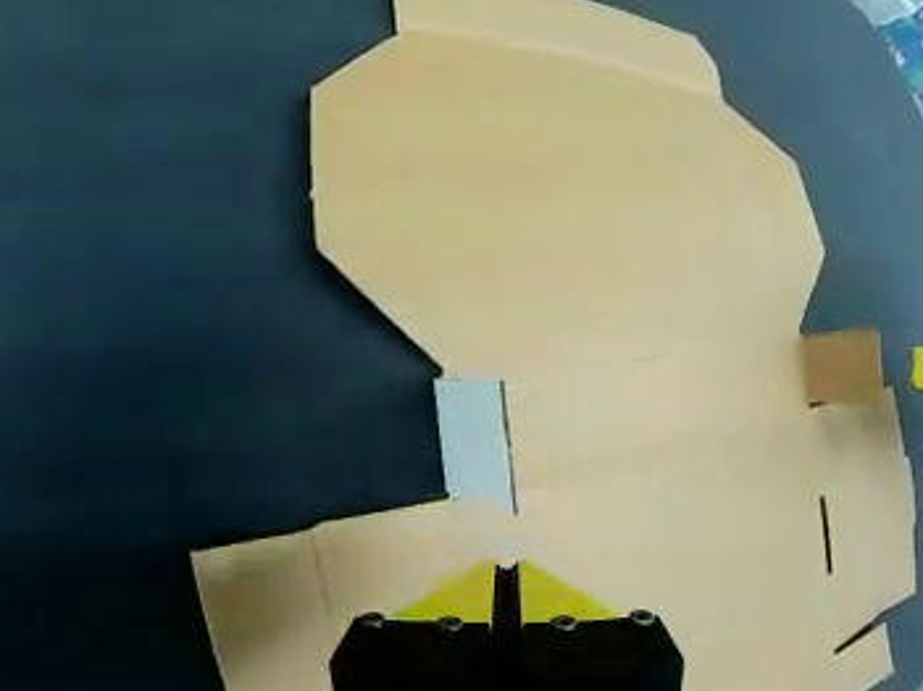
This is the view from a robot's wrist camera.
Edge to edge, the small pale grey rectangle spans 2.1 centimeters.
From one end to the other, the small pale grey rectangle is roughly 3.7 centimeters.
